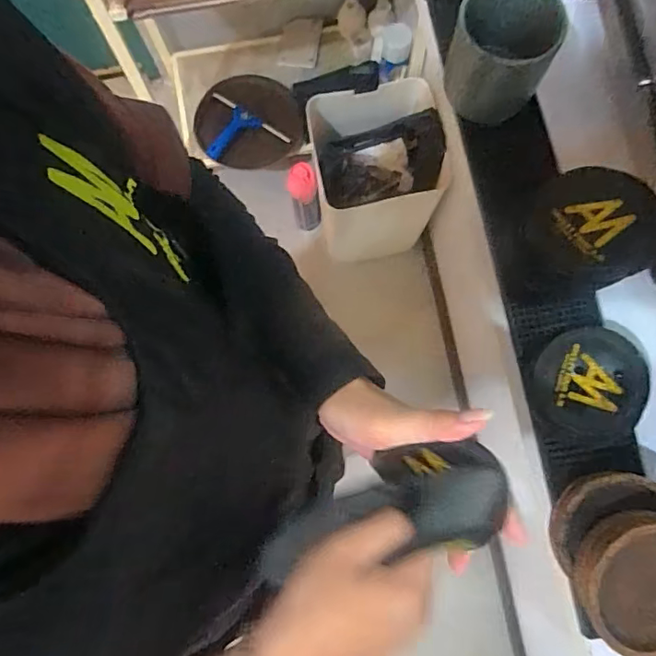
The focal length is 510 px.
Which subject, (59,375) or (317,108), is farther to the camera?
(317,108)

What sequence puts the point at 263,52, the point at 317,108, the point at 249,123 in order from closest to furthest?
the point at 317,108, the point at 249,123, the point at 263,52

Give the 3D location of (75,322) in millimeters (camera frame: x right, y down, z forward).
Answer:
(-86, -2, 176)

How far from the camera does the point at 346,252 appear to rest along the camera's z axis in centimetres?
142.4

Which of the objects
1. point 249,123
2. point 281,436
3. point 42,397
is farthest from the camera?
point 249,123

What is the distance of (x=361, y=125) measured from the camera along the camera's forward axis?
115.2 cm

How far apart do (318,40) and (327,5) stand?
9.5 cm

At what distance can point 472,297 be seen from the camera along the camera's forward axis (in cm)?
123.0

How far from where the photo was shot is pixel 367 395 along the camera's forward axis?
0.310 meters

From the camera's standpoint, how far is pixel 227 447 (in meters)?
0.363

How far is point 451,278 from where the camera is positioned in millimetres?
1253

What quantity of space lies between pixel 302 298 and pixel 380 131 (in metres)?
0.914

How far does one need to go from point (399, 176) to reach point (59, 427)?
1092 mm

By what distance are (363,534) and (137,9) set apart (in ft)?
2.974

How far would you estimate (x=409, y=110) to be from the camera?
109.8cm

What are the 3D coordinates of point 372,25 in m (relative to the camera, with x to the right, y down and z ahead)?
(0.114, -0.774, 1.314)

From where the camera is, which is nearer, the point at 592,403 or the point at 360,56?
the point at 592,403

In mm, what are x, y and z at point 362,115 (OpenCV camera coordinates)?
(76, -470, 1137)

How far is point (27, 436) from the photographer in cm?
16.2

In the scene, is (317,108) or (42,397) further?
(317,108)

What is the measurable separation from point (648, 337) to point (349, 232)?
3.190 feet

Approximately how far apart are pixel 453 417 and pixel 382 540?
0.076 metres

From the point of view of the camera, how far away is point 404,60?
119.7cm
